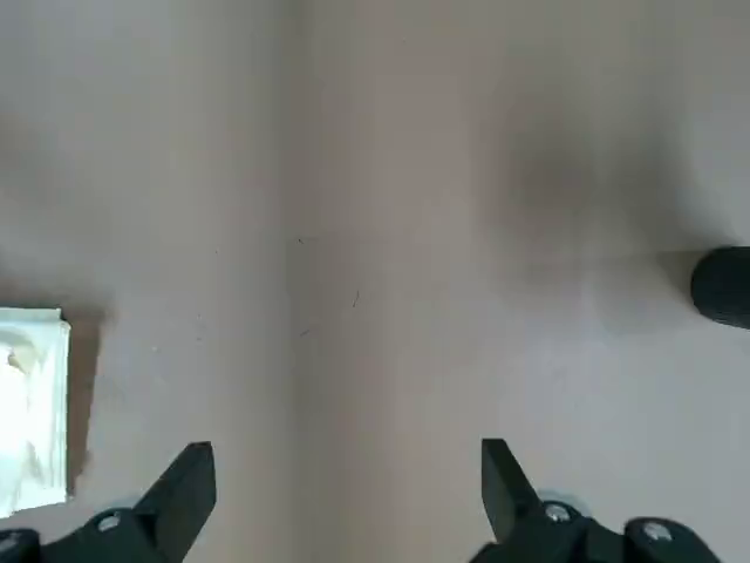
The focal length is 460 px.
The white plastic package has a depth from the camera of 550mm.
